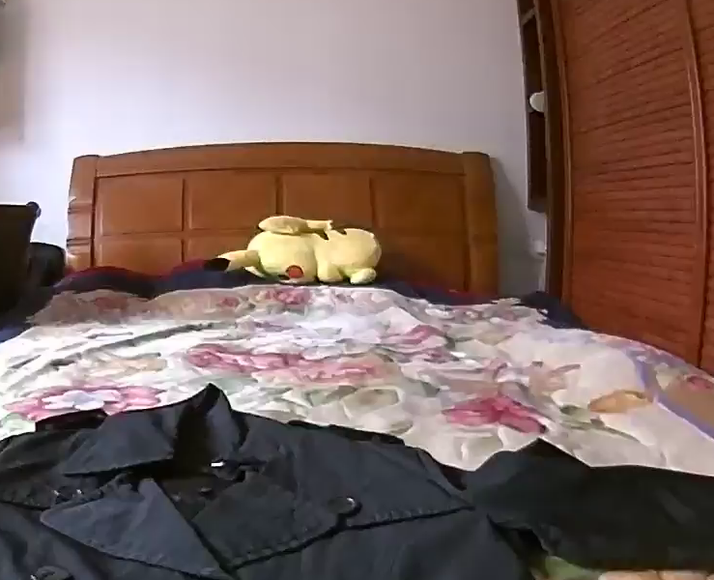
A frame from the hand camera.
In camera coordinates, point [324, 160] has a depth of 77.1 inches.
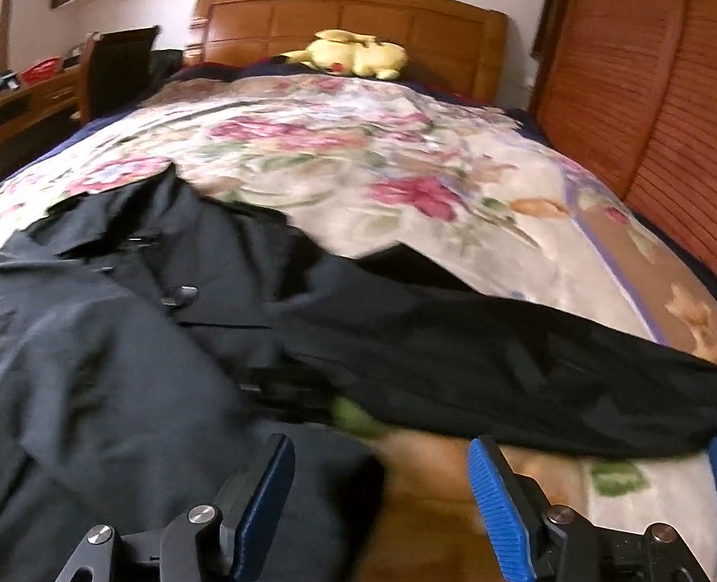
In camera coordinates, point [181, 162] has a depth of 21.7 inches.
